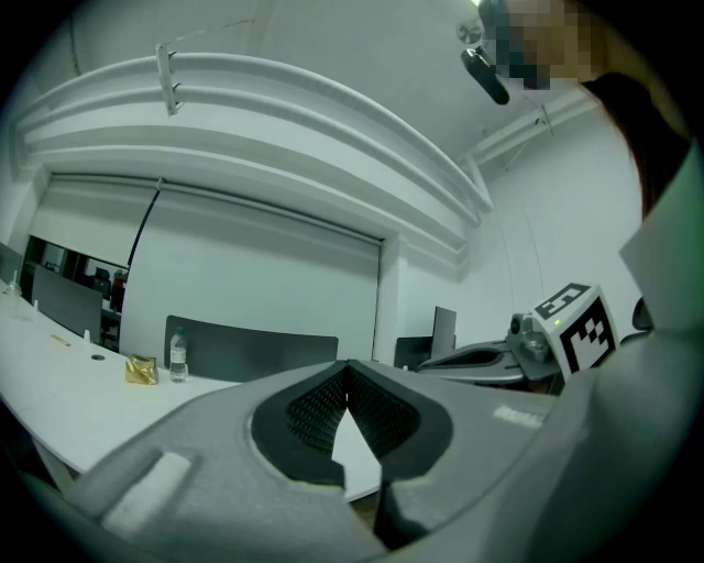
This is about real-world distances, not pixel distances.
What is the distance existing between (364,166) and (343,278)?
2.844ft

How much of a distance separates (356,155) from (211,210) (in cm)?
109.9

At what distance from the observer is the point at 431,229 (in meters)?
1.531

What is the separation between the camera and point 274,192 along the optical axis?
931 millimetres

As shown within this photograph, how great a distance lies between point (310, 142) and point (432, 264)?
4.750ft

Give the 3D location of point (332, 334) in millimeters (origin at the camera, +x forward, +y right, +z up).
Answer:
(1117, -119, -386)

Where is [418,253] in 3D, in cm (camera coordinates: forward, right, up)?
(142.3, 62.0, 23.7)

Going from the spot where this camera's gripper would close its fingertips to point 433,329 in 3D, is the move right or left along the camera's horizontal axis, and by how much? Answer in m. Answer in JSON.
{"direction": "right", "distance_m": 0.483}

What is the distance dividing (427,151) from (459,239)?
123.6cm

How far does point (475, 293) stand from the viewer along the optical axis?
1.574 m

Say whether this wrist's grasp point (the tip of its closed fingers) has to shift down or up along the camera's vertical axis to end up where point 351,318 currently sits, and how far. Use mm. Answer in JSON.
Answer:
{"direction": "down", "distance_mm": 234}

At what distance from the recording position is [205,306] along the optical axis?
0.775m

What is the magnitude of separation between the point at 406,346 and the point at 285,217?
1.238 metres

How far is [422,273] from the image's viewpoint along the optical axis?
1.413m

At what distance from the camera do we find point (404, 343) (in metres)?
1.054

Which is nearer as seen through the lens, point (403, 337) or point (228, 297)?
point (228, 297)

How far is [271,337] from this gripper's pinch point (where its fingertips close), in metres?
0.710

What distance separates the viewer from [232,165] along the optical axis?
75.2 cm

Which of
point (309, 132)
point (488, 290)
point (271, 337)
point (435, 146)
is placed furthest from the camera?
point (488, 290)

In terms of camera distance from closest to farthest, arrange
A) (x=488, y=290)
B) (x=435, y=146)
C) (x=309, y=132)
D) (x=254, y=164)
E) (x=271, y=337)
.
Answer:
(x=271, y=337) < (x=435, y=146) < (x=254, y=164) < (x=309, y=132) < (x=488, y=290)

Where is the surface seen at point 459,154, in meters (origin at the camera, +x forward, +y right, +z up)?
(1.558, 1.368, 1.569)

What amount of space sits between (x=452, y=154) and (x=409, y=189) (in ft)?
3.646

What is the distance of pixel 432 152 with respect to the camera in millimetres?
765

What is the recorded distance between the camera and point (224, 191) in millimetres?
886

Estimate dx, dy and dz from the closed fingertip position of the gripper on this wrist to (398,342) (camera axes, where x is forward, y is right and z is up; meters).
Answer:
(0.924, 0.315, -0.364)

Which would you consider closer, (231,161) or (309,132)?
(231,161)

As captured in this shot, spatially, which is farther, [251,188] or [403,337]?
[403,337]
